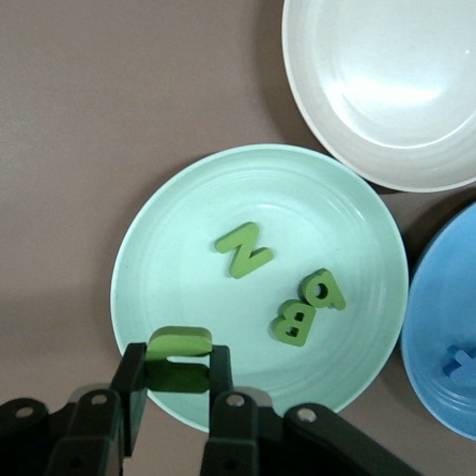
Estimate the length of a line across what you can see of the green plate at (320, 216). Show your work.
Physical size ≈ 19.4 cm
Edges: (135, 218), (401, 323)
Apparent size = √((401 − 135)² + (323 − 218)²) = 286 px
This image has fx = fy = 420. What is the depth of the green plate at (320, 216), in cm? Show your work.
Distance = focal length × physical size / apparent size = 420 × 19.4 / 286 = 28.5 cm
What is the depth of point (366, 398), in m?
0.320
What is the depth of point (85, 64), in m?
0.262
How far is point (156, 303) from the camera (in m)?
0.278
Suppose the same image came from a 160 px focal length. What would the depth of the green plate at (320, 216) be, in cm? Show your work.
Distance = focal length × physical size / apparent size = 160 × 19.4 / 286 = 10.9 cm
